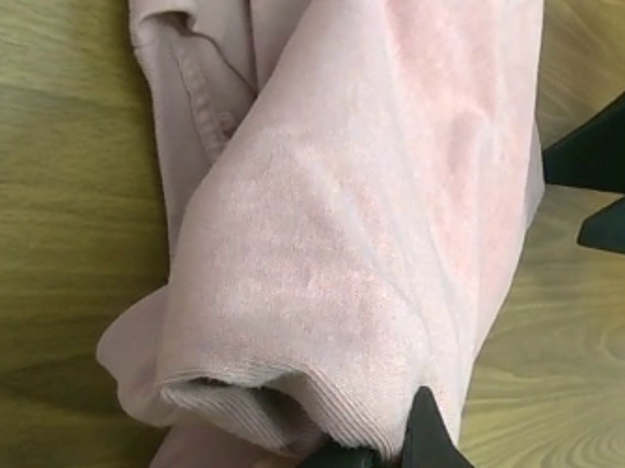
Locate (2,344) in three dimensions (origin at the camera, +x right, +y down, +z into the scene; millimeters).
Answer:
(-81, 30, 204)

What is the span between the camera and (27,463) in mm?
205

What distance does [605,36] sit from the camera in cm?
47.8

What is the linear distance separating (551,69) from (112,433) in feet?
1.06

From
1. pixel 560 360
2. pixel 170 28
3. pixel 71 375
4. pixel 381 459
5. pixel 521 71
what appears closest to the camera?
pixel 381 459

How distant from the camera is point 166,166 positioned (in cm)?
23.5

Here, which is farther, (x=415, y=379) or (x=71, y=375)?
(x=71, y=375)

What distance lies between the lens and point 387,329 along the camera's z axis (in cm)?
12.0

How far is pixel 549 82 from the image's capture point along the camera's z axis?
1.379 ft

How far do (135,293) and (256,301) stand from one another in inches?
4.48

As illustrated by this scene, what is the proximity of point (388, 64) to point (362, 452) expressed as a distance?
0.13 meters

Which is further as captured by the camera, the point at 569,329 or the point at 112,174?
the point at 569,329

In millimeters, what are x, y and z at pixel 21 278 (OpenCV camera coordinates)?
(-77, 13, 209)

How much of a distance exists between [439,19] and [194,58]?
0.255 feet

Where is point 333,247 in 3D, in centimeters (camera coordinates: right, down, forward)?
(0.4, 0.2, 13.2)

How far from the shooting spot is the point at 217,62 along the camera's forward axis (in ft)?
0.80

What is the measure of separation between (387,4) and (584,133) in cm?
19.7

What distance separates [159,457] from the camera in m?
0.20

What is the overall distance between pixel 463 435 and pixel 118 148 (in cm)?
20.9

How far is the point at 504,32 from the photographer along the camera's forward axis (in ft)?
0.85

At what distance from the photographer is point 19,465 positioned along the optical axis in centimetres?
20.4

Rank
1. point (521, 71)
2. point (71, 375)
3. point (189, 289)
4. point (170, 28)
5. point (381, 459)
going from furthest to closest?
point (521, 71), point (170, 28), point (71, 375), point (189, 289), point (381, 459)

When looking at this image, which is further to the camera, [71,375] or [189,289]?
[71,375]
